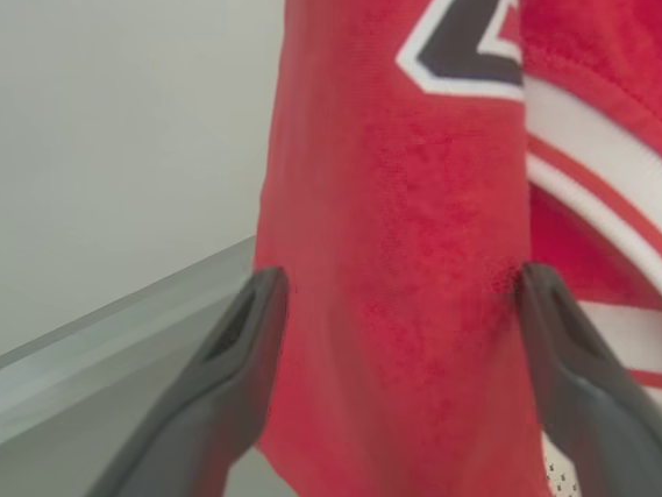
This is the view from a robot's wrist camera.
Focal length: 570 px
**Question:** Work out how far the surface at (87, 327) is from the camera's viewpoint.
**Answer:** about 727mm

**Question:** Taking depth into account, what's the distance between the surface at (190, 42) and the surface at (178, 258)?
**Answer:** about 268mm

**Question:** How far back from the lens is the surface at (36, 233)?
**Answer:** about 680mm

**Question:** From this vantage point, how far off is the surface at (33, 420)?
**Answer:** about 627mm

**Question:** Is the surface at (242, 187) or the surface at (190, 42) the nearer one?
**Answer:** the surface at (190, 42)

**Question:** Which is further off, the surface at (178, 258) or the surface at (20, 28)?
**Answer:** the surface at (178, 258)

